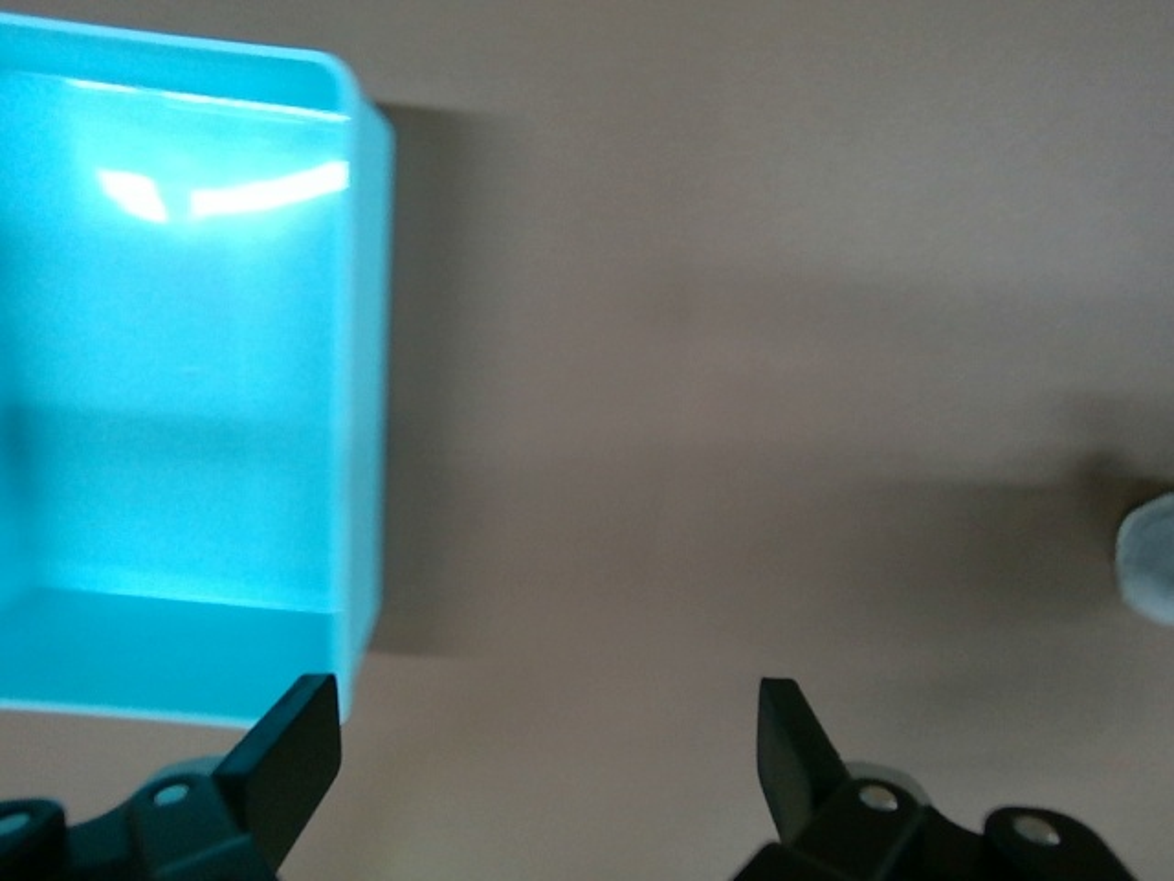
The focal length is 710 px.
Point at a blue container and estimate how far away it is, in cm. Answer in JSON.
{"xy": [197, 184], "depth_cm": 38.0}
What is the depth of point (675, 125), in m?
0.38
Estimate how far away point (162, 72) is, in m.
0.33
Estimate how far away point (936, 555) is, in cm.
45.8
